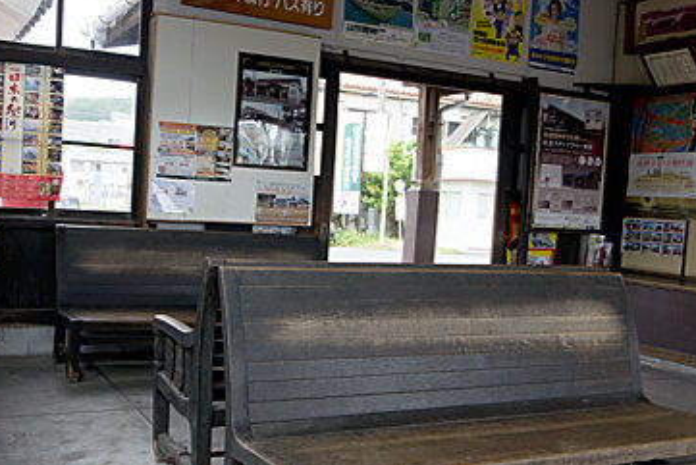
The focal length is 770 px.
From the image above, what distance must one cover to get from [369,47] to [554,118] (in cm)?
188

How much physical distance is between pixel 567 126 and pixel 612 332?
4118mm

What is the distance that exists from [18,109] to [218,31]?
4.68 feet

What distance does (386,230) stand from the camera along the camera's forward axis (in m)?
19.5

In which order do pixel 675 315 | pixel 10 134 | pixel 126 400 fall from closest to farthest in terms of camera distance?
pixel 126 400, pixel 10 134, pixel 675 315

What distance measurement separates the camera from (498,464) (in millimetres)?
2184

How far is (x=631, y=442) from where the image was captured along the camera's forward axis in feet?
8.17

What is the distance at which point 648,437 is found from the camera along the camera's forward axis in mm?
2576

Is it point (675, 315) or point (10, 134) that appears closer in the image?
point (10, 134)

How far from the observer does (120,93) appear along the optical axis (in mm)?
5067

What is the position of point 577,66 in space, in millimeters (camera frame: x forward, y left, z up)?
(7020, -2020, 1467)

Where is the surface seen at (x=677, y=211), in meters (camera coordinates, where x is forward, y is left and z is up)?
(6.65, -2.74, 0.17)

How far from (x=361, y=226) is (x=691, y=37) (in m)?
13.9

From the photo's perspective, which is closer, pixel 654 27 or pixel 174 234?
pixel 174 234

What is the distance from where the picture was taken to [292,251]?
5300 mm

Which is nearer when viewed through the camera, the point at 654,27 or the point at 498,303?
the point at 498,303

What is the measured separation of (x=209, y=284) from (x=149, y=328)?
1.90 metres

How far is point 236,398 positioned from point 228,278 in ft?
1.18

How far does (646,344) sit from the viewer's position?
6.03 m

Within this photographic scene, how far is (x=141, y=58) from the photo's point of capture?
201 inches

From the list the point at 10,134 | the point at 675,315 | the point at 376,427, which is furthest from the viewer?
the point at 675,315

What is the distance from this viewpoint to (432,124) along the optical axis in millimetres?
9117

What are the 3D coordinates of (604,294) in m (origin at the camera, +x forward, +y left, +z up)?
(3.13, -1.01, -0.25)
